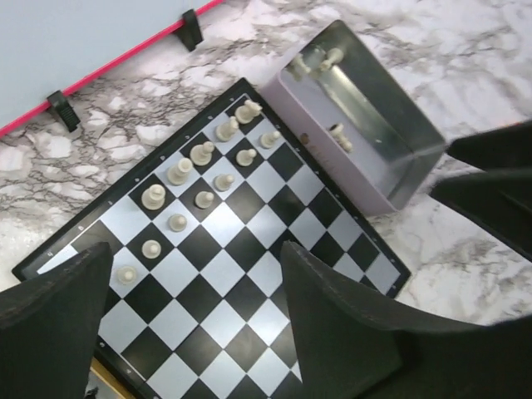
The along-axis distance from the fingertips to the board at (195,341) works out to 3 cm.
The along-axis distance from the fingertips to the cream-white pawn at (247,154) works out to 17 cm.
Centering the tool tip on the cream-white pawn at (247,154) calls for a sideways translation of 4 cm right.
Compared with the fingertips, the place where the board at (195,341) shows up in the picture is lower.
